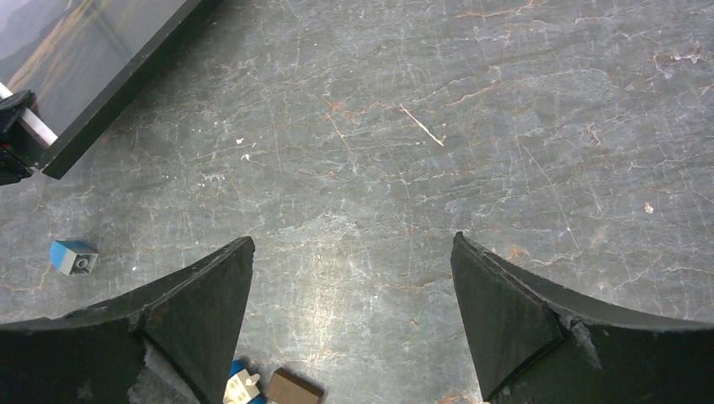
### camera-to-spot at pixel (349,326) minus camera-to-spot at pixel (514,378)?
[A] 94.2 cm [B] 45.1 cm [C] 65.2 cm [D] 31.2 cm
[D] 31.2 cm

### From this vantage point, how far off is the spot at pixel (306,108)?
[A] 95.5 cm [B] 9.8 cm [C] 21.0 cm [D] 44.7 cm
[D] 44.7 cm

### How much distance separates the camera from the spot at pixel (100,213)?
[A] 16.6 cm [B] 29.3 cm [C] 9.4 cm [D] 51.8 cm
[D] 51.8 cm

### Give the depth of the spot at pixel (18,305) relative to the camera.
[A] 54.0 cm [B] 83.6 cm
[A] 54.0 cm

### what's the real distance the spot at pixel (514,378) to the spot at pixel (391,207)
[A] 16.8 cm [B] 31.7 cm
[B] 31.7 cm

